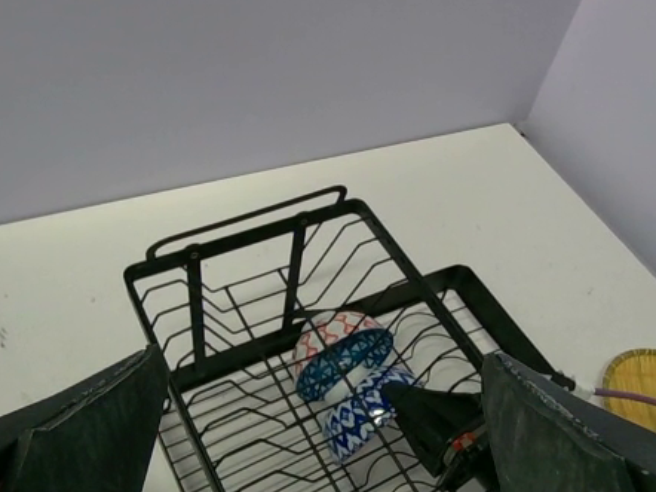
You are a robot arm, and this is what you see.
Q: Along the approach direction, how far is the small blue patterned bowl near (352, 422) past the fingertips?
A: 168 millimetres.
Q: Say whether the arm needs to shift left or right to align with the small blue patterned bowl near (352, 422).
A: Right.
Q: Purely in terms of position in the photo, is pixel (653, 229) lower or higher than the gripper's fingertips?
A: Higher.
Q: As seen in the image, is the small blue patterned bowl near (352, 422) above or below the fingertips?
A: Below.
